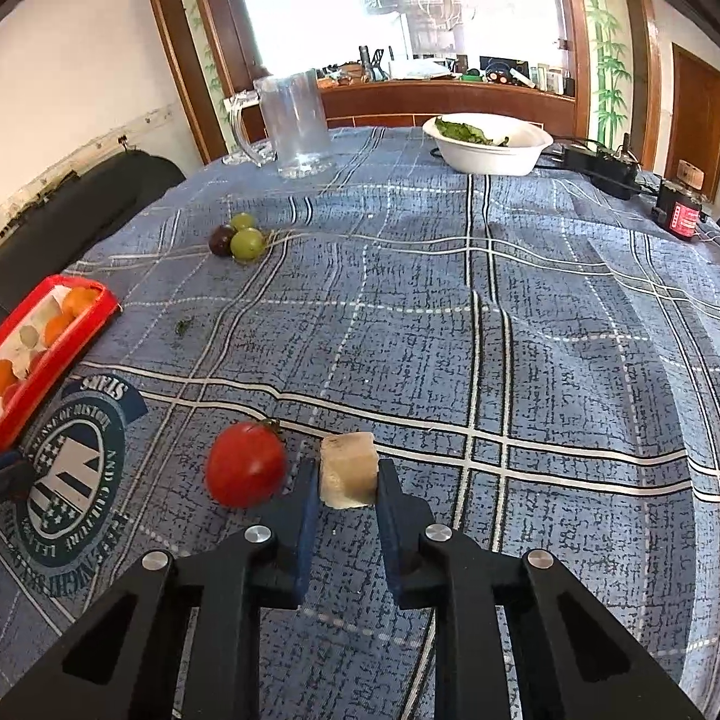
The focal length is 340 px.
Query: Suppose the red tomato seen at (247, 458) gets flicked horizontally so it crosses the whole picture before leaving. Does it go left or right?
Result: Right
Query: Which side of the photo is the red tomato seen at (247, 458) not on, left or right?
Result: Right
